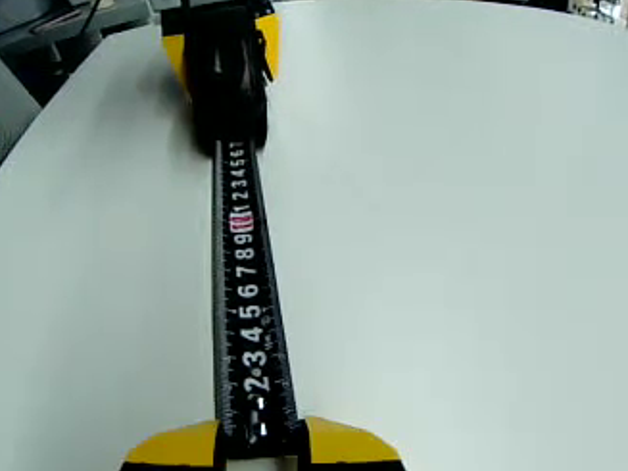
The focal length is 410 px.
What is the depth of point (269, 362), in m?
0.137
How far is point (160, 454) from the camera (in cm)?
8.2
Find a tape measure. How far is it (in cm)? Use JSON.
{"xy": [256, 410], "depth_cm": 12.3}
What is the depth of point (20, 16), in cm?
109.3
